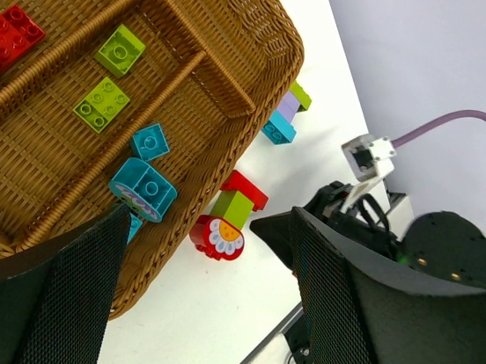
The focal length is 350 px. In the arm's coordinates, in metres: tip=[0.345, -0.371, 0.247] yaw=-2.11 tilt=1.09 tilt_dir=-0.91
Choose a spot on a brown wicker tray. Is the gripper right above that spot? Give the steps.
Brown wicker tray: at (27, 171)
Going straight down, the gripper lands at: (84, 204)
Offset right in the image ~ -0.051 m
Offset up in the image ~ 0.028 m
Image right, in the arm's axes = (cos(yaw), sin(yaw)) = (cos(-2.11), sin(-2.11)) = (-0.513, -0.858)
Image up, in the arm's axes = (-sin(yaw), cos(yaw)) = (0.858, -0.513)
Move = offset right * image right + offset up * image up = -0.051 * (-0.513, -0.858) + 0.028 * (0.858, -0.513) = (0.050, 0.029) m
Goal = tip + move = (0.345, -0.371) + (0.050, 0.029) = (0.395, -0.342) m
Length of the move = sqrt(0.050**2 + 0.029**2) = 0.058 m
Lined up (within 0.02 m)? 0.058 >= 0.02, so no
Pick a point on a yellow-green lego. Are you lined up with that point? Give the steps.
Yellow-green lego: at (104, 102)
Going straight down, the gripper lands at: (84, 204)
Offset right in the image ~ 0.008 m
Offset up in the image ~ 0.097 m
Image right, in the arm's axes = (cos(yaw), sin(yaw)) = (cos(-2.11), sin(-2.11)) = (-0.513, -0.858)
Image up, in the arm's axes = (-sin(yaw), cos(yaw)) = (0.858, -0.513)
Move = offset right * image right + offset up * image up = 0.008 * (-0.513, -0.858) + 0.097 * (0.858, -0.513) = (0.079, -0.057) m
Goal = tip + move = (0.345, -0.371) + (0.079, -0.057) = (0.424, -0.428) m
Length of the move = sqrt(0.079**2 + (-0.057)**2) = 0.097 m
Lined up (within 0.02 m)? 0.097 >= 0.02, so no
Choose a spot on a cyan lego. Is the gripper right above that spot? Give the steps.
Cyan lego: at (149, 145)
Going straight down, the gripper lands at: (84, 204)
Offset right in the image ~ 0.059 m
Offset up in the image ~ 0.062 m
Image right, in the arm's axes = (cos(yaw), sin(yaw)) = (cos(-2.11), sin(-2.11)) = (-0.513, -0.858)
Image up, in the arm's axes = (-sin(yaw), cos(yaw)) = (0.858, -0.513)
Move = offset right * image right + offset up * image up = 0.059 * (-0.513, -0.858) + 0.062 * (0.858, -0.513) = (0.023, -0.082) m
Goal = tip + move = (0.345, -0.371) + (0.023, -0.082) = (0.368, -0.453) m
Length of the move = sqrt(0.023**2 + (-0.082)**2) = 0.085 m
Lined up (within 0.02 m)? 0.085 >= 0.02, so no
